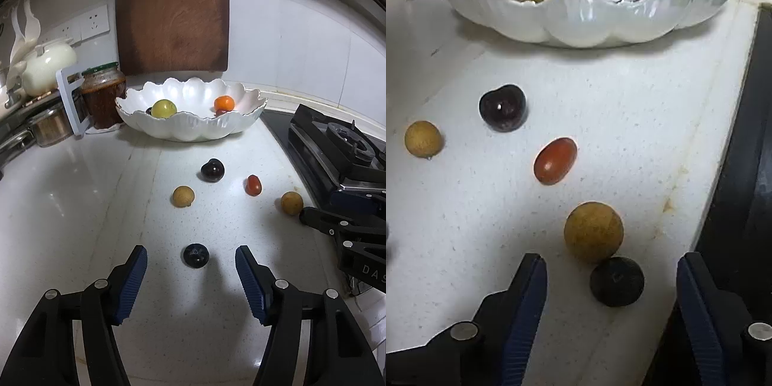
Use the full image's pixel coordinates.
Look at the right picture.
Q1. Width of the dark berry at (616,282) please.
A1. 0.023 metres

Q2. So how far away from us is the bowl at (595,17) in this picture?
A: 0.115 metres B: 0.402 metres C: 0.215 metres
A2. C

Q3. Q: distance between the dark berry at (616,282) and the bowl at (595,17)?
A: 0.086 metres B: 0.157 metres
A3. B

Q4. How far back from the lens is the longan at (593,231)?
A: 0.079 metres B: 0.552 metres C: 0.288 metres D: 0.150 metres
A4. D

